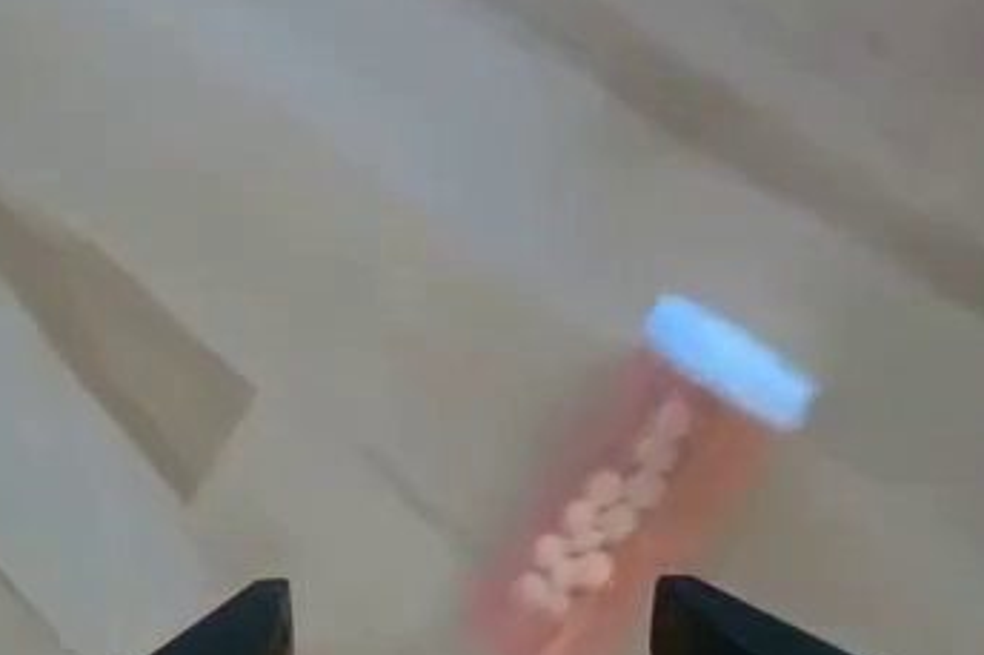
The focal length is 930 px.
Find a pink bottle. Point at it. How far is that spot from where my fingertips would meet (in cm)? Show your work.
Where the fingertips would meet: pixel (487, 616), depth ≈ 10.9 cm
Pink bottle: pixel (713, 396), depth ≈ 15.3 cm
Ahead = object depth - fingertip depth = 15.3 - 10.9 = 4.4 cm
Right of the fingertips ≈ 4.2 cm
Down from the fingertips ≈ -2.9 cm
Total distance = sqrt(ahead^2 + right^2 + down^2) = sqrt(4.4^2 + 4.2^2 + (-2.9)^2) = 6.7 cm
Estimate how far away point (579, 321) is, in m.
0.162
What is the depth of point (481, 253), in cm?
16.8
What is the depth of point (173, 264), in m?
0.196
